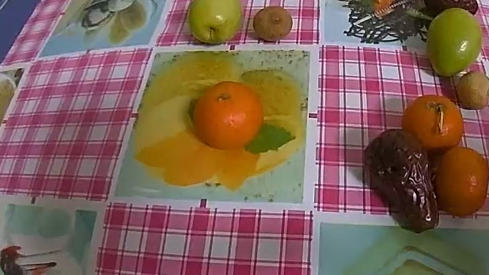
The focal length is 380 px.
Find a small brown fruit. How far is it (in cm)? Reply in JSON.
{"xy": [274, 23], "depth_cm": 23.6}
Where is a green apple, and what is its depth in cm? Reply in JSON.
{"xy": [215, 9], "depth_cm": 22.6}
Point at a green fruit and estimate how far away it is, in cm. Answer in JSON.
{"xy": [455, 31], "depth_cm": 21.4}
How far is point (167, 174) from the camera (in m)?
0.215
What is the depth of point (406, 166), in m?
0.181
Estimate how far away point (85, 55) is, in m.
0.260
